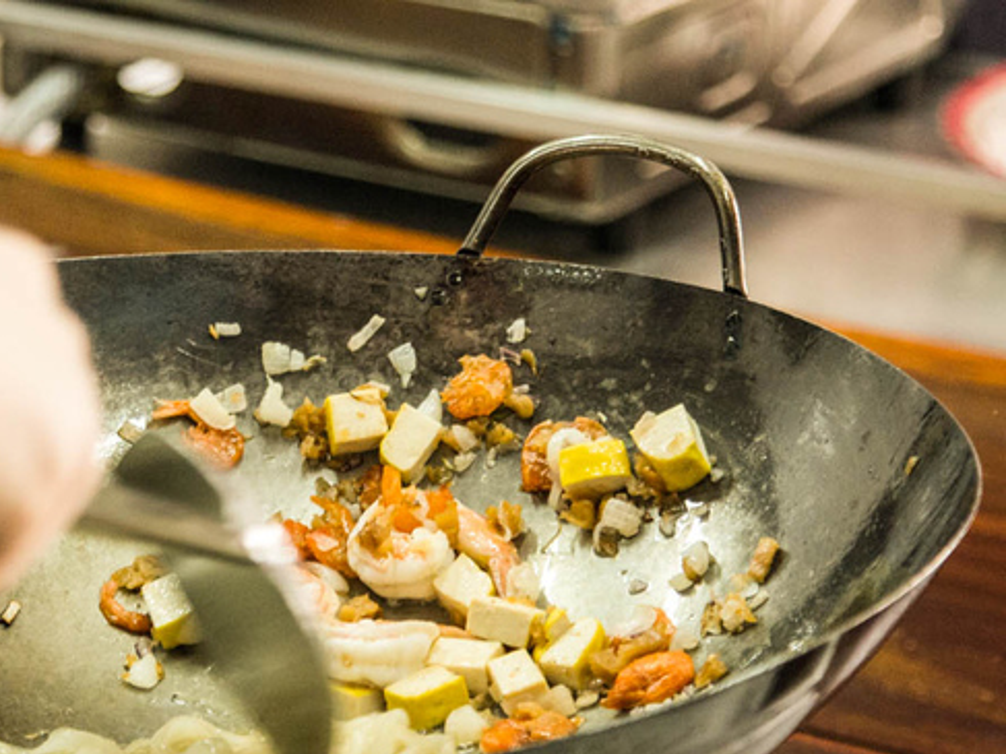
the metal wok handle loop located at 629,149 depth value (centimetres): 78.4
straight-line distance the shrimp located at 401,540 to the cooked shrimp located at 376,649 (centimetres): 3.9
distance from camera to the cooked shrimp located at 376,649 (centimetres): 81.9
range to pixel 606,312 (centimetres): 84.7
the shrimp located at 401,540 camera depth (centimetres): 83.9
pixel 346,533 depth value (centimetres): 85.7
